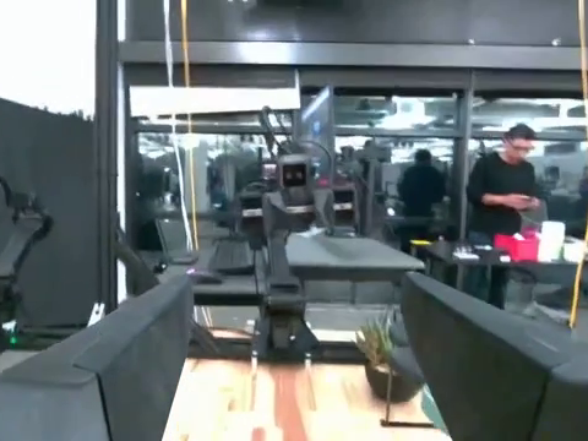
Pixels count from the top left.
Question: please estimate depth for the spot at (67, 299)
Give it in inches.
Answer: 110.2 in from the camera.

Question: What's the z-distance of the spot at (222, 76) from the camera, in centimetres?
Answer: Somewhere near 353.2 cm.

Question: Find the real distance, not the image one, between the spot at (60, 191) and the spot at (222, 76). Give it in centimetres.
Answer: Looks like 169.9 cm.

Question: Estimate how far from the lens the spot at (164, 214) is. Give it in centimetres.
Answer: I'd estimate 371.8 cm.

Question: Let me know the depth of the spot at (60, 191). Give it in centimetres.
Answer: I'd estimate 273.8 cm.

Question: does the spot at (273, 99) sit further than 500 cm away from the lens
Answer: No.

